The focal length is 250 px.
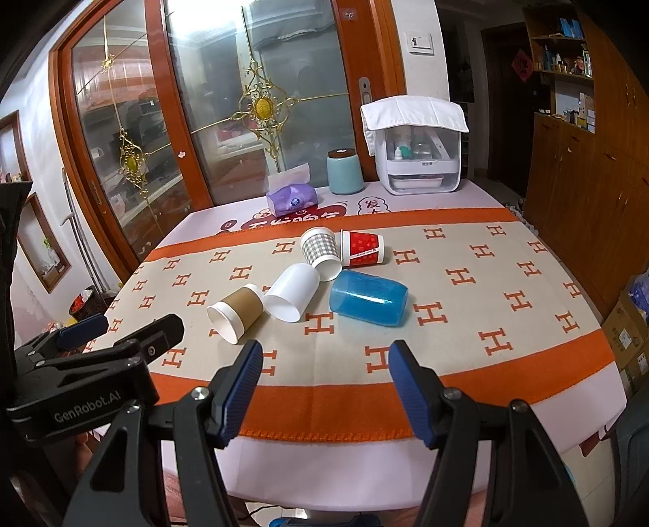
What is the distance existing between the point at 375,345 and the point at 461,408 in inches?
10.60

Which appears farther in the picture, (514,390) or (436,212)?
(436,212)

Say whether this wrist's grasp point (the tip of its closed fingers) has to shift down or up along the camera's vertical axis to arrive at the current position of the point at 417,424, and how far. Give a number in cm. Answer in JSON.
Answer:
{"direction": "down", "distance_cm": 1.9}

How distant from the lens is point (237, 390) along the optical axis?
3.41 inches

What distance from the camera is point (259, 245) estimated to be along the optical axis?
1.943 feet

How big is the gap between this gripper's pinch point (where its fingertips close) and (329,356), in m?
0.216

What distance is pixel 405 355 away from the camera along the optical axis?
10.7cm

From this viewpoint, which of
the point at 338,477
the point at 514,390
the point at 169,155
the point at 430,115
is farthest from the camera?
the point at 169,155

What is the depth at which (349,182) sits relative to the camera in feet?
2.392

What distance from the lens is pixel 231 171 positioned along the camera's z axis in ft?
2.789

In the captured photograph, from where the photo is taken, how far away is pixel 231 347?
36.7cm

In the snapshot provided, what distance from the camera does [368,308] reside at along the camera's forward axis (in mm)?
341

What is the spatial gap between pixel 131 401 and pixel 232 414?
0.042 m

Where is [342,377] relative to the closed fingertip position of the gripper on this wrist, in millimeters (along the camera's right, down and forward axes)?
(21, 91, 176)

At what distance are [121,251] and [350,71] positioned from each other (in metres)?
1.457

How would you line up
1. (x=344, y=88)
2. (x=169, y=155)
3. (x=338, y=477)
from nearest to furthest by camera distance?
1. (x=338, y=477)
2. (x=344, y=88)
3. (x=169, y=155)

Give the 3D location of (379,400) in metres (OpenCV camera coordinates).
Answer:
(0.065, 0.148, 0.272)

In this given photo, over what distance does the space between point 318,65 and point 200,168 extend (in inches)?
22.93

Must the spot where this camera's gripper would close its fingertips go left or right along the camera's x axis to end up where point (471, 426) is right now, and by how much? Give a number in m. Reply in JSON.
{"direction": "right", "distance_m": 0.047}

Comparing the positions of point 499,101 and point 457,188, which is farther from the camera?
point 499,101

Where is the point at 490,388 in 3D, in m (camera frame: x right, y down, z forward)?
(0.211, 0.141, 0.244)

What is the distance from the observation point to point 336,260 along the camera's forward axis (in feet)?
1.389

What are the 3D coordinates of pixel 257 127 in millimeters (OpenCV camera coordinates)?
(-239, -539, 737)

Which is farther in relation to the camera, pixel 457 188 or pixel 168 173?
pixel 168 173

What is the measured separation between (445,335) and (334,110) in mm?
772

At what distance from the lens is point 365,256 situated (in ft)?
1.434

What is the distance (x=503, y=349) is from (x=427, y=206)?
1.514 feet
